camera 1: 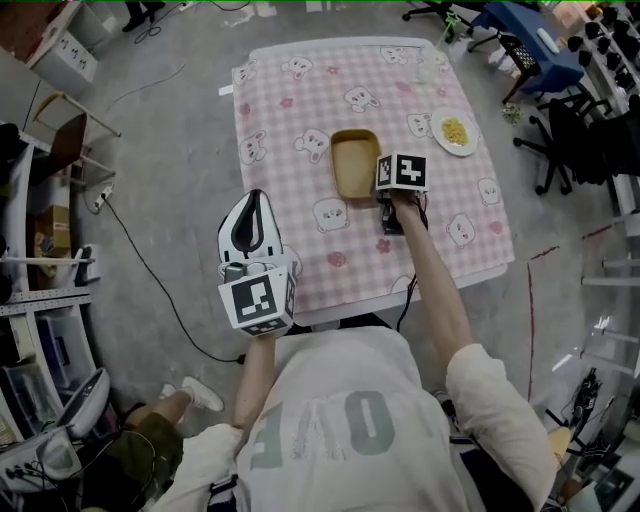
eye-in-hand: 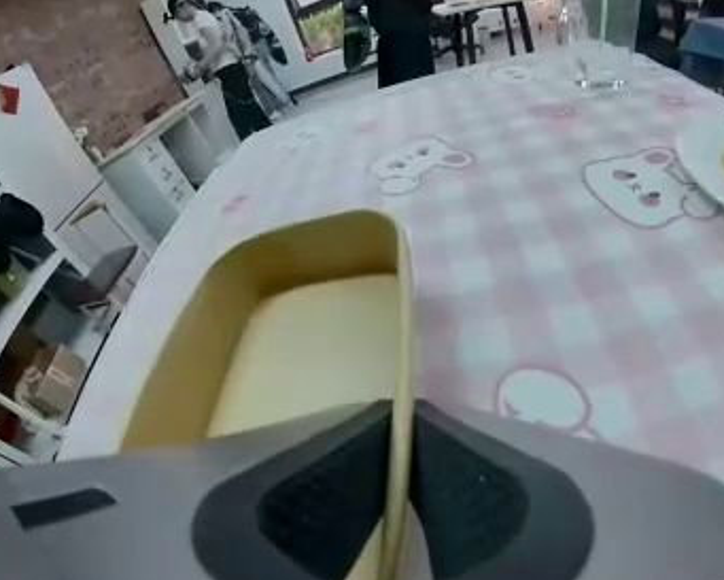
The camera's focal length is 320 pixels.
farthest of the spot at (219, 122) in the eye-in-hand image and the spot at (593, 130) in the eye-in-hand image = the spot at (219, 122) in the eye-in-hand image
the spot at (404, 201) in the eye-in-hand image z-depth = 11 in
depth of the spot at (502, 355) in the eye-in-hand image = 6 in
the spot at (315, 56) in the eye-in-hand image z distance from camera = 162 in
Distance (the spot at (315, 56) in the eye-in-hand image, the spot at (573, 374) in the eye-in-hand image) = 213 in
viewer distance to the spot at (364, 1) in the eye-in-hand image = 54 in
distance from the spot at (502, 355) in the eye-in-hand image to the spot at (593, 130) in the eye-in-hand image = 10 in
